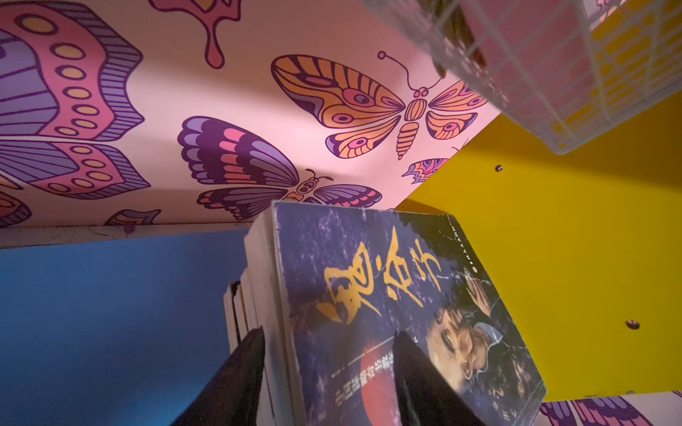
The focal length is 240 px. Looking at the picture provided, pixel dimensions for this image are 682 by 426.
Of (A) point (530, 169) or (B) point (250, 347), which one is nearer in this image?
(B) point (250, 347)

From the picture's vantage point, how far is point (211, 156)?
274 millimetres

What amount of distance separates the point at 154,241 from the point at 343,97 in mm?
275

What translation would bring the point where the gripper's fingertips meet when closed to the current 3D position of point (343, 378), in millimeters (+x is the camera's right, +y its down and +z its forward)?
(7, 12, 0)

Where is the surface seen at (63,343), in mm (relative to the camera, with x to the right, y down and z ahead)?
(-221, 107, 200)

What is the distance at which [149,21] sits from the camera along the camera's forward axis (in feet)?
0.543

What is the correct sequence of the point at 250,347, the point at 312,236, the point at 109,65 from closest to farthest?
the point at 250,347, the point at 312,236, the point at 109,65

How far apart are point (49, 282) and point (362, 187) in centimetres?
40.4

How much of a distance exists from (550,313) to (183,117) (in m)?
0.351

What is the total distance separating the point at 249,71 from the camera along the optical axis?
21.6 cm

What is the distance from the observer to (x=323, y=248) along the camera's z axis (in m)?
0.117

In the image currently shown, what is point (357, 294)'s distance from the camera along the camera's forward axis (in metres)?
0.118

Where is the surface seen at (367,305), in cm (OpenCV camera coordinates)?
(2.0, 4.5, 11.9)

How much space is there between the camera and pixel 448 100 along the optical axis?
0.337 m

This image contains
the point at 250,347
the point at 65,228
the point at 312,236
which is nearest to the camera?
the point at 250,347

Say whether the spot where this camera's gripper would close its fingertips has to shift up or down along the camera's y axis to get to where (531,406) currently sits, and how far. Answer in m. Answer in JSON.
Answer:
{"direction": "down", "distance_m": 0.080}

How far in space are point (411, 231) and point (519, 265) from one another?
0.341ft

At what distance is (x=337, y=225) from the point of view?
129 mm

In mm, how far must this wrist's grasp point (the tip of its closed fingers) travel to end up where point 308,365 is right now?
9

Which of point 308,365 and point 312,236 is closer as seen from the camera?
point 308,365

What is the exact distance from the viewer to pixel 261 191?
35.4 centimetres

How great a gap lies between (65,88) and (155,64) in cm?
6.6

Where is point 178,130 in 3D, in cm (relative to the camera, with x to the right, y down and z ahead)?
(-14.6, -7.2, 23.6)

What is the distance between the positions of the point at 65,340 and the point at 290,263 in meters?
0.243

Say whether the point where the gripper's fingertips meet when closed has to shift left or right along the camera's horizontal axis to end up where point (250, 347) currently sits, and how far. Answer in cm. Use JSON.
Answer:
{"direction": "left", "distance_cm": 2.5}

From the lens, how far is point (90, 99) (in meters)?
0.189

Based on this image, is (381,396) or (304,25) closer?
(381,396)
